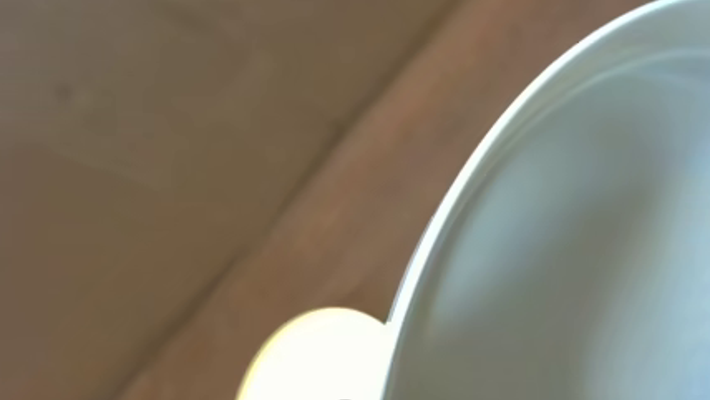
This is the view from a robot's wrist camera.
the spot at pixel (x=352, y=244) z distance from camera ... 48 cm.
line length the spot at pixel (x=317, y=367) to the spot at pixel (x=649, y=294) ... 31 cm.
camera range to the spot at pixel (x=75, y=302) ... 57 cm.
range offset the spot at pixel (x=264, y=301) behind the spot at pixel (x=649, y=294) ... 42 cm.
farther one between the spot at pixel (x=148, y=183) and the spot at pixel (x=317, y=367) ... The spot at pixel (x=148, y=183).
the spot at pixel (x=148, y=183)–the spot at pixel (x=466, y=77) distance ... 31 cm.
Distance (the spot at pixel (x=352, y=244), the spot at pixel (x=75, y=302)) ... 31 cm.
